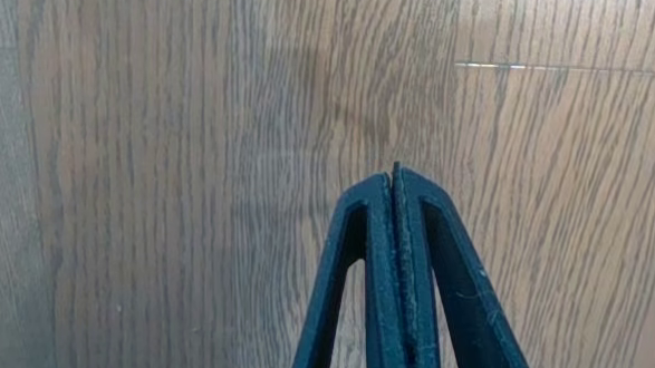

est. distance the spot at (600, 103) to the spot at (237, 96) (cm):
21.2
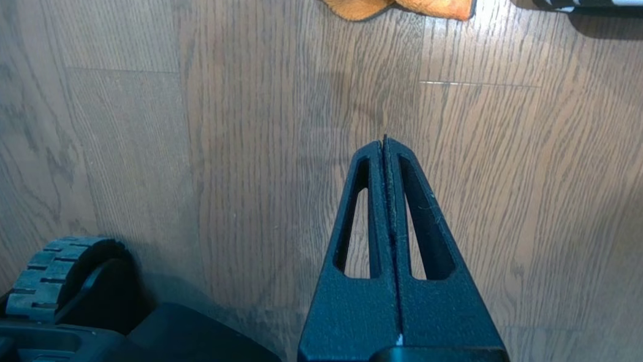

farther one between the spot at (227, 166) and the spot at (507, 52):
spot at (227, 166)
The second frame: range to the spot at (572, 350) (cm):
51.5
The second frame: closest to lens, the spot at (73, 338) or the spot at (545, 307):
spot at (73, 338)
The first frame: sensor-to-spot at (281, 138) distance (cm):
43.6
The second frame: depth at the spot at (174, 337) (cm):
47.2
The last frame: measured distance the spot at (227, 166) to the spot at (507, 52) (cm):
32.7
